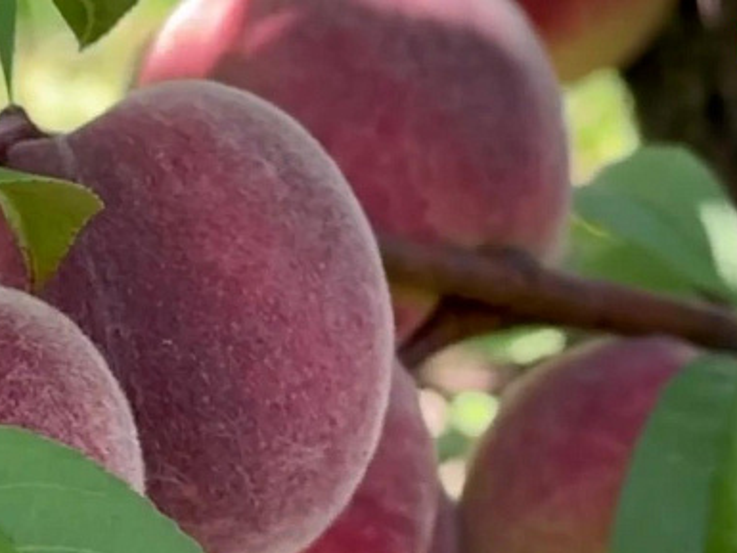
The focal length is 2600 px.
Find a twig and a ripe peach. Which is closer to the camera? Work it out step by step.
Twig: at (559, 297), depth ≈ 50.3 cm
Ripe peach: at (221, 309), depth ≈ 34.6 cm
Depths: 34.6 < 50.3
Answer: ripe peach
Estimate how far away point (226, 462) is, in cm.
34.5
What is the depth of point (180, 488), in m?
0.344
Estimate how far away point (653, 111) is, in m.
0.689
